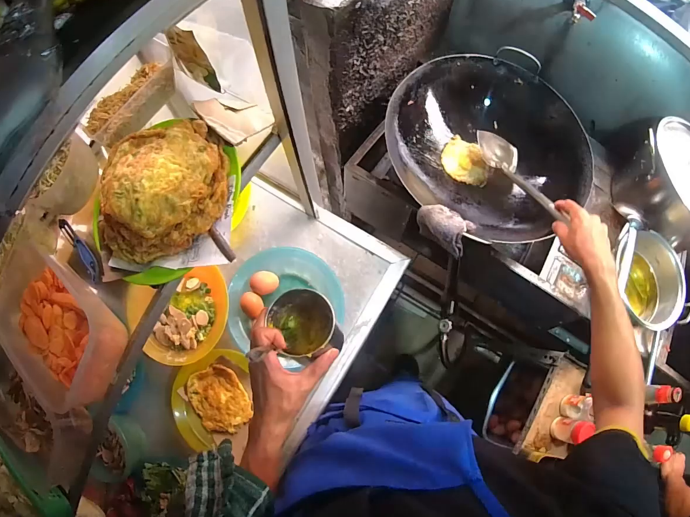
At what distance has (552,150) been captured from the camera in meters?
0.706

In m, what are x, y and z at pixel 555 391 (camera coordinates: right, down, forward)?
(0.437, 0.292, 0.637)

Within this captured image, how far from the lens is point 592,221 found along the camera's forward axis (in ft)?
1.412

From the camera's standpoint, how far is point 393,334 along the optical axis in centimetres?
138.4

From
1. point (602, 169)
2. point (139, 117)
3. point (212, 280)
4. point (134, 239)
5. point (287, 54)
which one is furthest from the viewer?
point (602, 169)

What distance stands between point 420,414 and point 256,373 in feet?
0.848

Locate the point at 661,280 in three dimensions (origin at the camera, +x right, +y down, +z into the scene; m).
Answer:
(0.709, 0.059, 0.582)

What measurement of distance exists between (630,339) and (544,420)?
380 millimetres

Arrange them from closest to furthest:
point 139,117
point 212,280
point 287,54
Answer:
point 287,54
point 139,117
point 212,280

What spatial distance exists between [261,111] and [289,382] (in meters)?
0.351

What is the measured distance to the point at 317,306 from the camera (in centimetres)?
53.6

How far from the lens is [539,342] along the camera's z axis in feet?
3.824

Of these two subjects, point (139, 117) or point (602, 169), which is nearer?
point (139, 117)

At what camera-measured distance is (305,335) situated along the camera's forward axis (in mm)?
515

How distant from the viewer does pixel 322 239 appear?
0.709m

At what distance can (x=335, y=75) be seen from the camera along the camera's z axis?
574mm

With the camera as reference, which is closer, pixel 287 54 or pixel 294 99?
pixel 287 54

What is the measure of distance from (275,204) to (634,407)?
2.297ft

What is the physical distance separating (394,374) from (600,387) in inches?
43.36

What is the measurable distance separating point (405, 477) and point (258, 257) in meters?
0.485

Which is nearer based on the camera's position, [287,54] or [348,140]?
[287,54]

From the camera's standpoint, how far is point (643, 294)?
0.623 m

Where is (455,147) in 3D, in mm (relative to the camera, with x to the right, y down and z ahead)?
(253, -260, 786)
